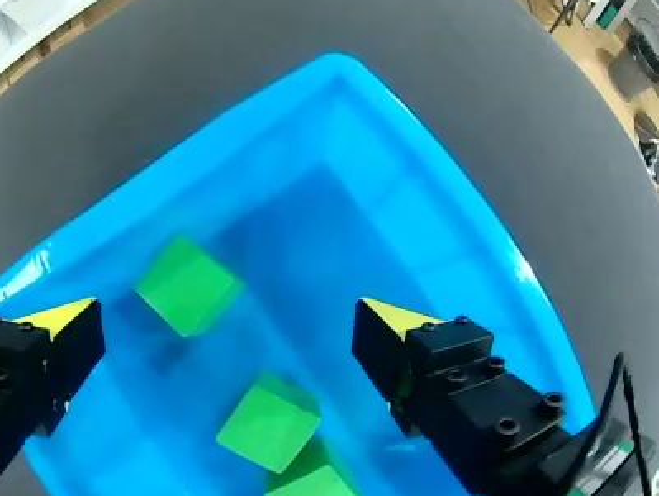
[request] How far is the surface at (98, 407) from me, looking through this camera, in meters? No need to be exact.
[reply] 0.13
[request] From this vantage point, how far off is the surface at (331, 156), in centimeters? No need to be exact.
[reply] 16
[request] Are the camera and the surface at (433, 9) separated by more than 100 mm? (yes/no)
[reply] Yes.
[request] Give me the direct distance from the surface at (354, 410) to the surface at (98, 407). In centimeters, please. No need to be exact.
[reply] 12
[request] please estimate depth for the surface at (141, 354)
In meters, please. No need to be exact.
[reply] 0.15
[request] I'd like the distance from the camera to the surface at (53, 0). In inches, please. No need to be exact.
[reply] 27
